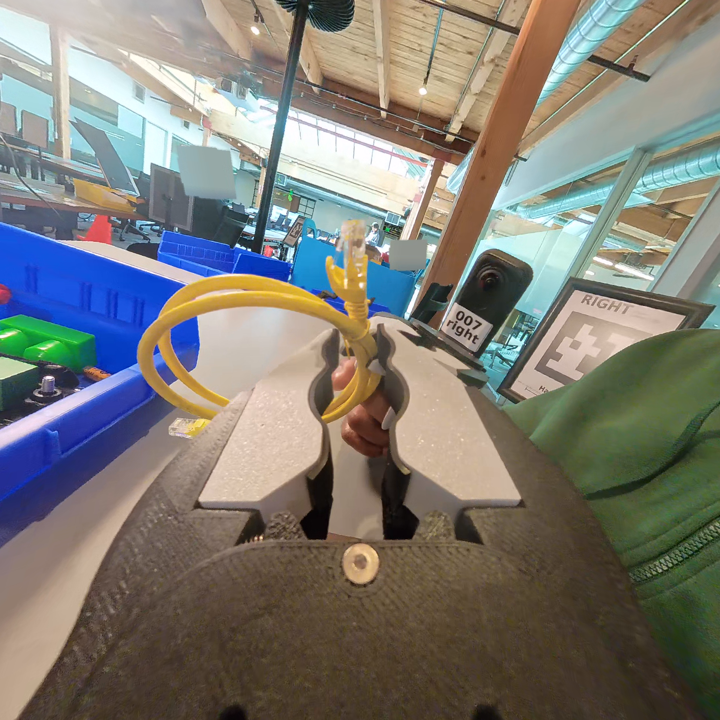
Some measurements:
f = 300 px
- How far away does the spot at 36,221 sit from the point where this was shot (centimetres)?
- I'd estimate 166.4 cm.
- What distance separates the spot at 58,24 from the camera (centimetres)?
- Close to 434.7 cm.
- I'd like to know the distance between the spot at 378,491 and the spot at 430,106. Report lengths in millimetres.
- About 6292 mm apart.
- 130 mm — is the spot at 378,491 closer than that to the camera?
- No
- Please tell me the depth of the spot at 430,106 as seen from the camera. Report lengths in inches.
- Estimated at 190.4 in.
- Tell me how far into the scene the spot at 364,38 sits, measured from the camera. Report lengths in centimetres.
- Estimated at 380.2 cm.
